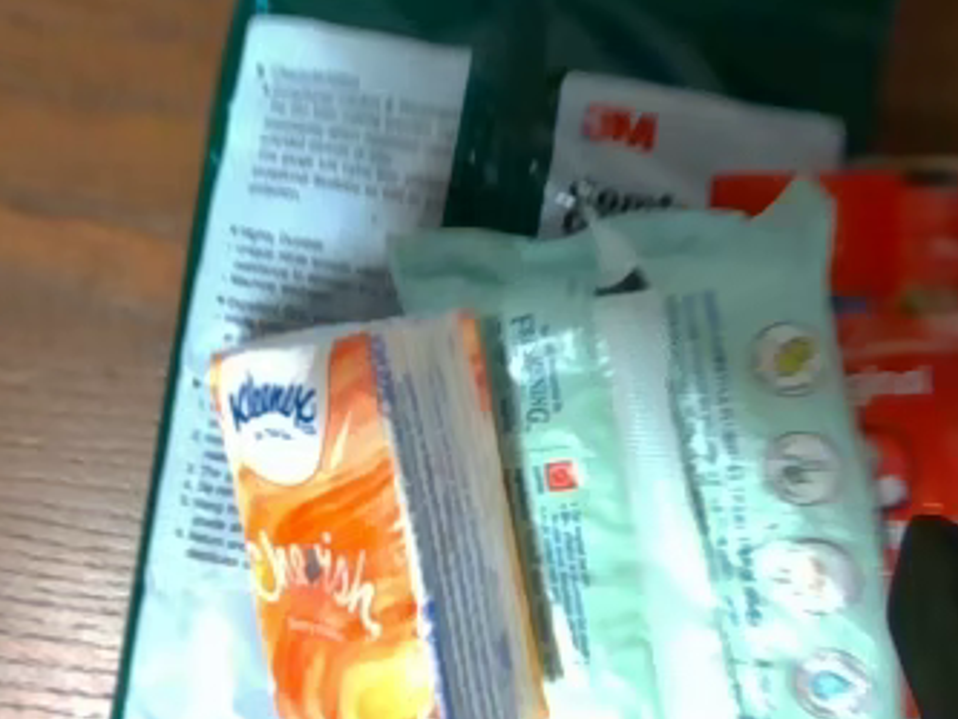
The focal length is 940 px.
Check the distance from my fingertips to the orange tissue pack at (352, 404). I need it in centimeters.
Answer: Approximately 5.8 centimeters.
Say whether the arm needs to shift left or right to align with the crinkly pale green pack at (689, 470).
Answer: It's right for the crinkly pale green pack at (689, 470).
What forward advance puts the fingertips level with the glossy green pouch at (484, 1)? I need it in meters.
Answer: Close to 0.135 meters.
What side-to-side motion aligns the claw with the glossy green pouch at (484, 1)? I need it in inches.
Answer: 0.7 inches to the right, roughly.
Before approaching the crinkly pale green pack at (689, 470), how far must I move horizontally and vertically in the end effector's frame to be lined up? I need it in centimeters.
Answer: The sideways and vertical offset from the gripper's axis to the crinkly pale green pack at (689, 470) is 5.1 centimeters to the right and 2.7 centimeters down.
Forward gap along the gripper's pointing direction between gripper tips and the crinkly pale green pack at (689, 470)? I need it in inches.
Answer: Looks like 2.5 inches.
